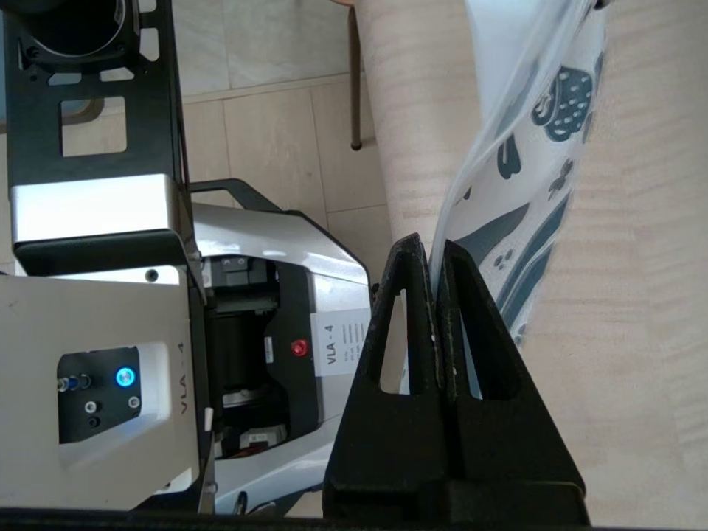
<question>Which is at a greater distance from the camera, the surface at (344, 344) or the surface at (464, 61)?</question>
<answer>the surface at (344, 344)</answer>
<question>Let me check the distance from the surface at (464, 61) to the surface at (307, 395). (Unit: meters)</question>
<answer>about 0.612 meters</answer>
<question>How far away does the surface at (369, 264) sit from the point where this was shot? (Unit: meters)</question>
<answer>about 1.069 meters</answer>
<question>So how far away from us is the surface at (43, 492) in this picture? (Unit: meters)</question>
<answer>about 0.251 meters</answer>
